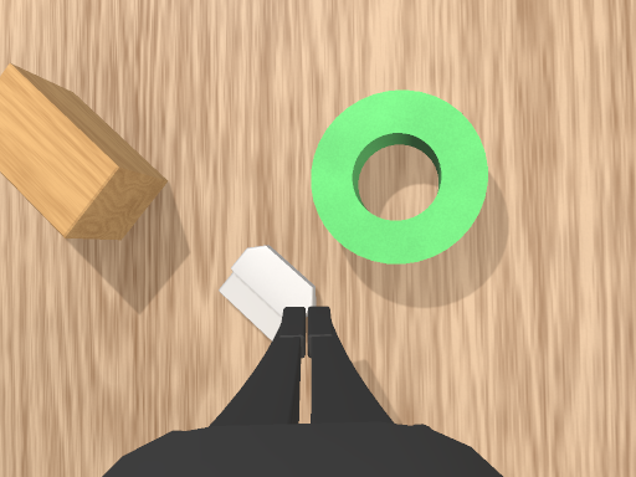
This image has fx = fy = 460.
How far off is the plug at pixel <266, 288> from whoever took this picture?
Approximately 7.4 inches.
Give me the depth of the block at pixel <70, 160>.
Approximately 6.9 inches.
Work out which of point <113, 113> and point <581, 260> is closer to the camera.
Point <581, 260>.
